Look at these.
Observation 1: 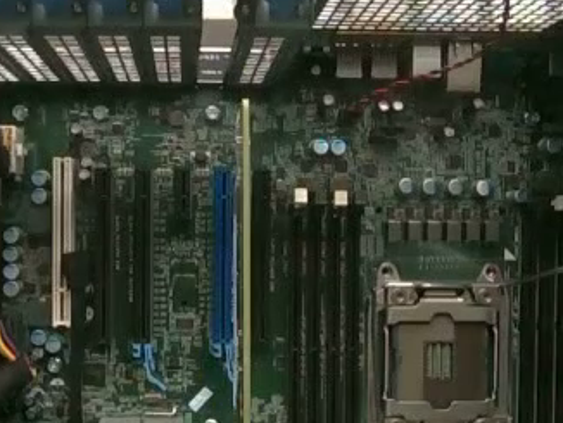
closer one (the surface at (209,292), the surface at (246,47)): the surface at (246,47)
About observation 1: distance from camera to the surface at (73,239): 33.8 centimeters
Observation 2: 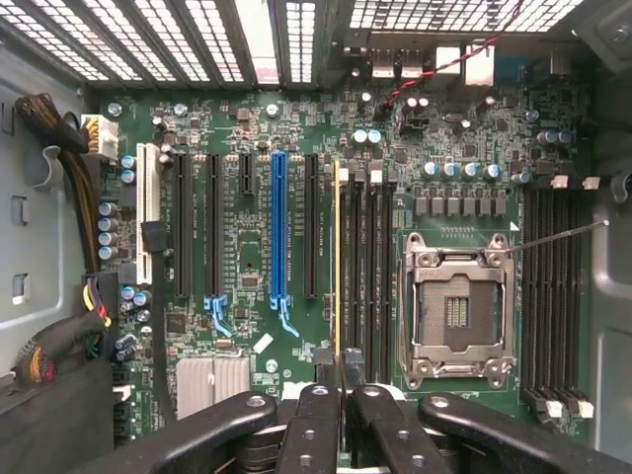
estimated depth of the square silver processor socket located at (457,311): 25.4 centimeters
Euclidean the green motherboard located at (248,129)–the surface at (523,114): 18.2 centimeters
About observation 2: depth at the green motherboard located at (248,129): 25.1 centimeters
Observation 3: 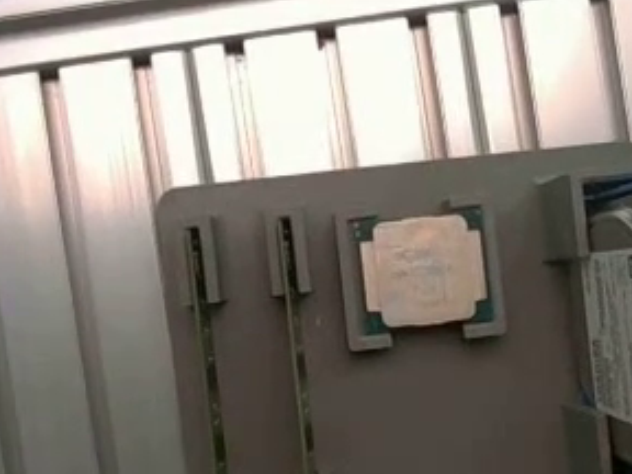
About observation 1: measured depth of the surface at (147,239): 34.3 centimeters
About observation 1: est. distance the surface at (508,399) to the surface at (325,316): 10.9 centimeters
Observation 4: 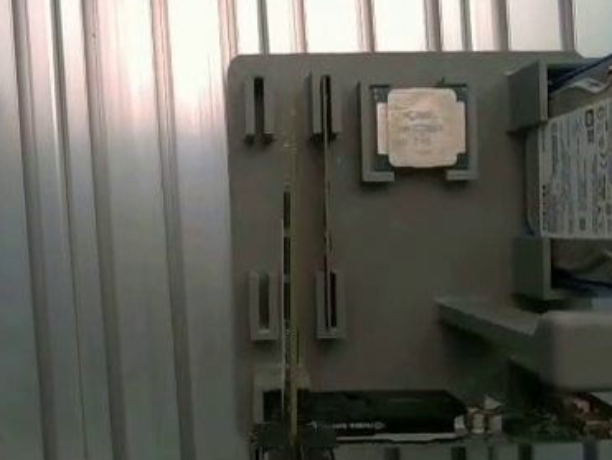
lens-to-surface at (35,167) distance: 36.3 centimeters
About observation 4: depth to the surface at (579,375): 24.3 centimeters
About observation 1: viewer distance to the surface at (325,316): 36.0 centimeters
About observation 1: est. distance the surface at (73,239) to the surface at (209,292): 7.6 centimeters
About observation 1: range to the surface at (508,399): 37.2 centimeters
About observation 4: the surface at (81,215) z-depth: 36.5 centimeters
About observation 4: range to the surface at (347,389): 34.9 centimeters
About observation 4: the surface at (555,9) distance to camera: 39.5 centimeters
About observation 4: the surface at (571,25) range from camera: 39.8 centimeters
